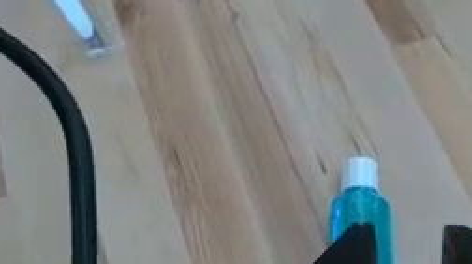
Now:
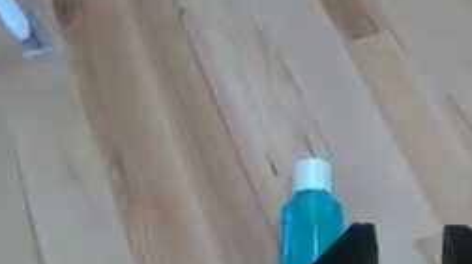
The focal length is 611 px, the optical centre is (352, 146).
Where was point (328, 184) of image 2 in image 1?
[375, 182]
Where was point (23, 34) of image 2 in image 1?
[86, 33]
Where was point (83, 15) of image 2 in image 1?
[142, 17]
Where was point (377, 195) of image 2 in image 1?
[423, 194]
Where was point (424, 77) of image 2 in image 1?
[468, 82]
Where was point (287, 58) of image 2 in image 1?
[336, 61]
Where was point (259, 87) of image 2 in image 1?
[309, 88]
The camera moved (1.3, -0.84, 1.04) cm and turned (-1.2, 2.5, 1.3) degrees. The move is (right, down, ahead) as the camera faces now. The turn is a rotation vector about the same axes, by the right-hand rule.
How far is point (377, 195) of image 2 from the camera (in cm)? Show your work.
Match in image 1: (423, 194)
Lens distortion: small
Without the rotation = (423, 194) rotated by (1.2, -2.5, -1.3) degrees = (397, 180)
Parallax in x = 397 - 377 = 20 px
Pixels from centre = 397 - 352 = 45 px
Depth = (focal length * move right - pixels from centre * move ahead) / parallax = (611 * 1.3 - 45 * 1.04) / 20 = (794.3 - 46.8) / 20 = 747.5 / 20 = 37.4 cm
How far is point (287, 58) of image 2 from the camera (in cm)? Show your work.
Match in image 1: (336, 61)
Lens distortion: small
Without the rotation = (336, 61) rotated by (1.2, -2.5, -1.3) degrees = (307, 48)
Parallax in x = 307 - 287 = 20 px
Pixels from centre = 307 - 352 = -45 px
Depth = (focal length * move right - pixels from centre * move ahead) / parallax = (611 * 1.3 - (-45) * 1.04) / 20 = (794.3 - (-46.8)) / 20 = 841.1 / 20 = 42.1 cm
